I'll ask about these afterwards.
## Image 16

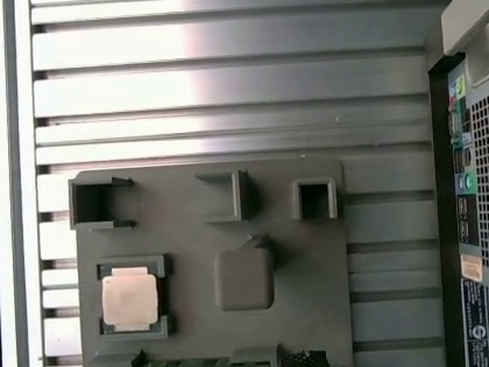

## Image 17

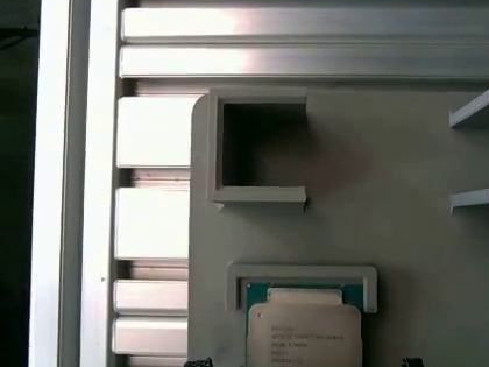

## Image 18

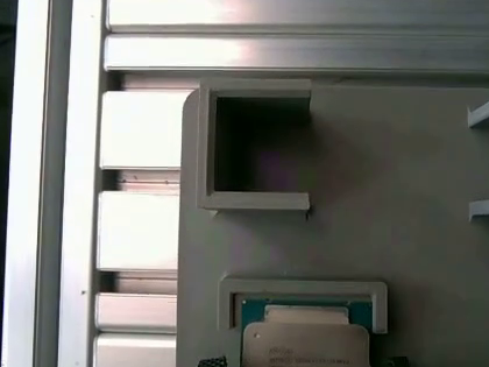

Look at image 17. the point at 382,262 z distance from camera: 18.5cm
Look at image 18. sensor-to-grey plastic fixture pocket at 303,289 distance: 15.7cm
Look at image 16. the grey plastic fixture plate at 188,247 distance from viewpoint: 37.7cm
